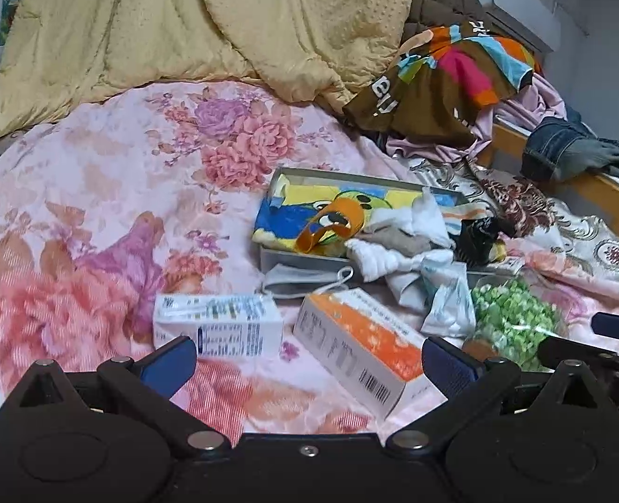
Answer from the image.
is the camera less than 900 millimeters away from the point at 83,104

Yes.

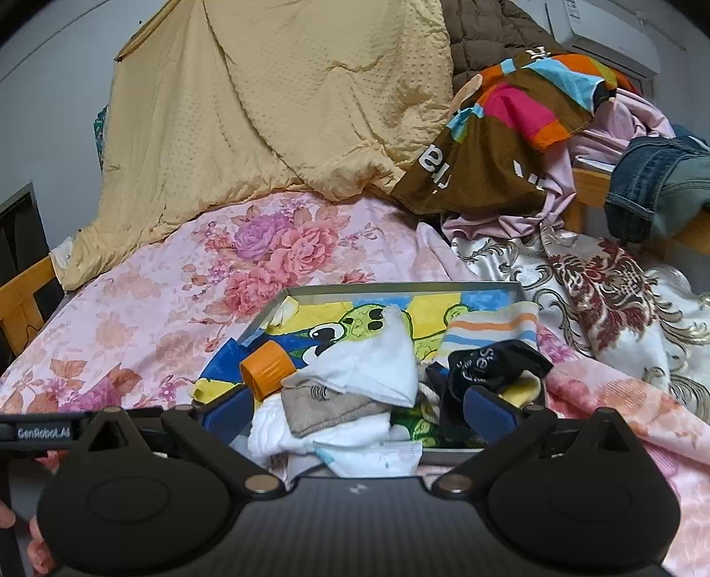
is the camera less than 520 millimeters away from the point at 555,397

Yes.

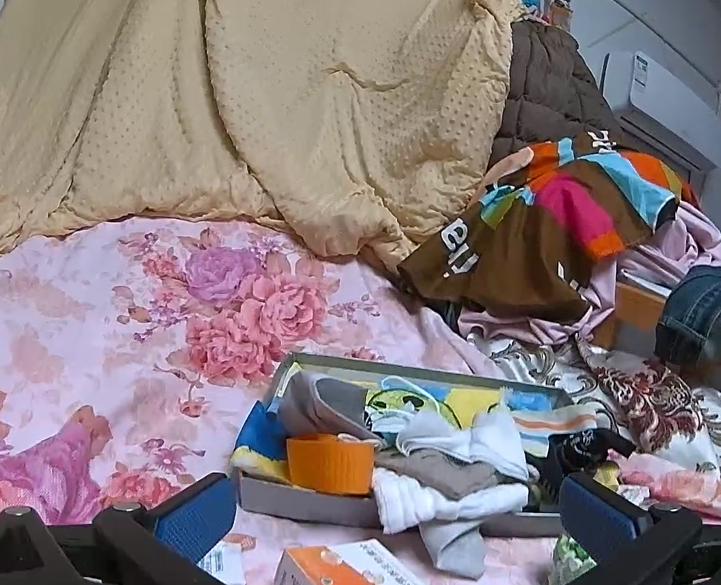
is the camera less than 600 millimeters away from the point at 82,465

Yes.

